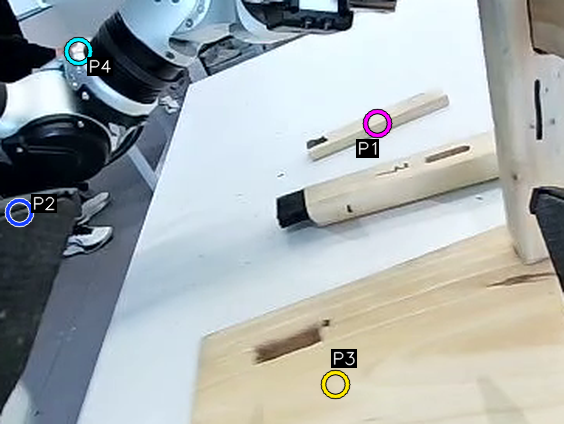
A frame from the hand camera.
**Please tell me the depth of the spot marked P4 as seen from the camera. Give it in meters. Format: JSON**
{"value_m": 0.342}

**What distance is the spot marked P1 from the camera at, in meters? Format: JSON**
{"value_m": 0.419}

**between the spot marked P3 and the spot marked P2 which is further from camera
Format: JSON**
{"value": "spot marked P3"}

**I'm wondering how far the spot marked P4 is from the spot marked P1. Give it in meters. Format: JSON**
{"value_m": 0.251}

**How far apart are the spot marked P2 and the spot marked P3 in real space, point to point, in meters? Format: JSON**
{"value_m": 0.185}

